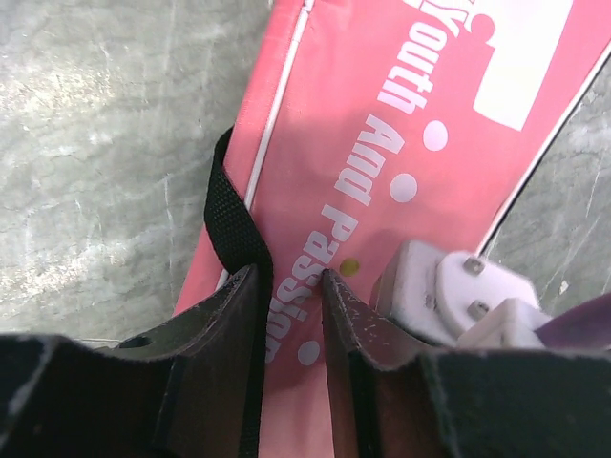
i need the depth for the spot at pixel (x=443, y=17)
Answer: 14.9 cm
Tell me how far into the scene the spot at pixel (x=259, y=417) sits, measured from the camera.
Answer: 15.2 cm
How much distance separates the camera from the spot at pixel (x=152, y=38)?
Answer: 13.5 cm
